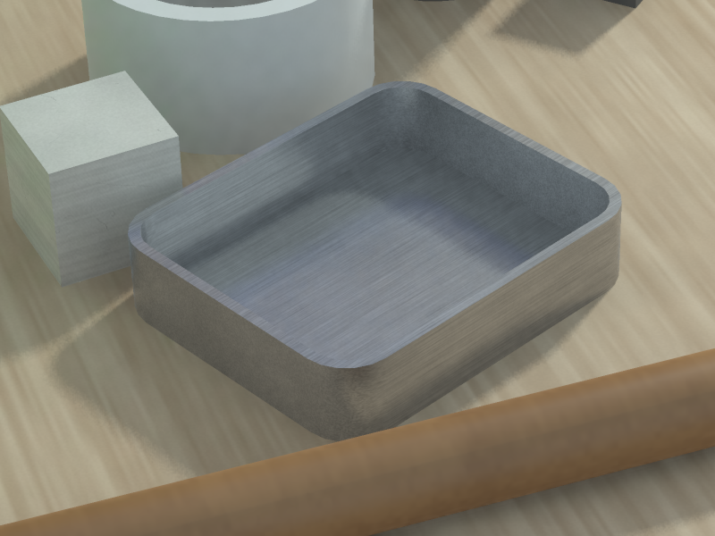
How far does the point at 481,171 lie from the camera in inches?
31.77

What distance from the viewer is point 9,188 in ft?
2.63

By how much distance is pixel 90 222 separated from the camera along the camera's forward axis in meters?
0.77

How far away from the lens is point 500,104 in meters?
0.85

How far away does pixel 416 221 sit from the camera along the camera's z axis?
794mm

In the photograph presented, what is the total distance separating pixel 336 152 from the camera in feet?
2.66

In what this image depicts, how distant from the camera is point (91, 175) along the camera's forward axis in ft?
2.50

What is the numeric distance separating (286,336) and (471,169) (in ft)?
0.39

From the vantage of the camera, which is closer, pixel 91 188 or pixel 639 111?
pixel 91 188

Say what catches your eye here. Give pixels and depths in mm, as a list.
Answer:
- tray (374, 257): 781 mm

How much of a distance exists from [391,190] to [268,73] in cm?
5.2

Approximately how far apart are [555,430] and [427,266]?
105 mm

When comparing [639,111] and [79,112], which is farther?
[639,111]

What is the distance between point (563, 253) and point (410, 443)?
93mm

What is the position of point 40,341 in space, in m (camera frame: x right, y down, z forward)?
(-0.089, 0.021, 0.758)

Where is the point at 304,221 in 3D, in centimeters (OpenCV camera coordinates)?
(-1.6, -1.4, 79.6)

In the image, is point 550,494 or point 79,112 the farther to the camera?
point 79,112

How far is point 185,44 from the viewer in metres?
0.81
